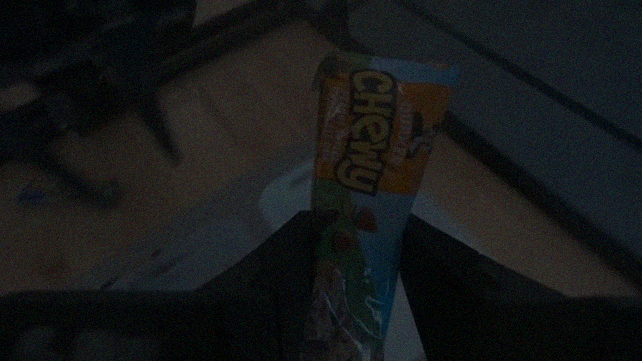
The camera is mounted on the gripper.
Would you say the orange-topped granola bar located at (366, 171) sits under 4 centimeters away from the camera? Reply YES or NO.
NO

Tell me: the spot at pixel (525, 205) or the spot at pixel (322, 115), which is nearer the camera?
the spot at pixel (322, 115)

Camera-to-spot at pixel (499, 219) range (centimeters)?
38.6 centimeters

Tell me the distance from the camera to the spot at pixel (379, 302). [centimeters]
9.6 centimeters

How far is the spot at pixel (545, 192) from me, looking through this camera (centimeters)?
38.4 centimeters

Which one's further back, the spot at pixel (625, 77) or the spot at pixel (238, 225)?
the spot at pixel (625, 77)

